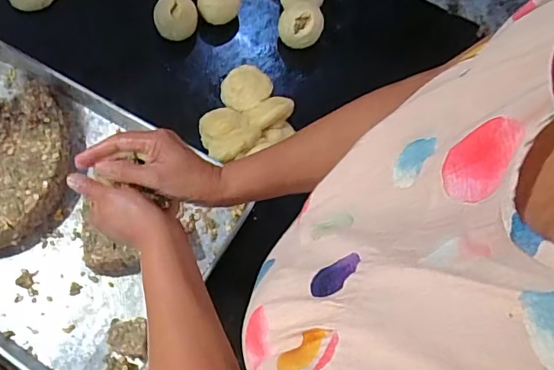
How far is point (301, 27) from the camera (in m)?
0.771
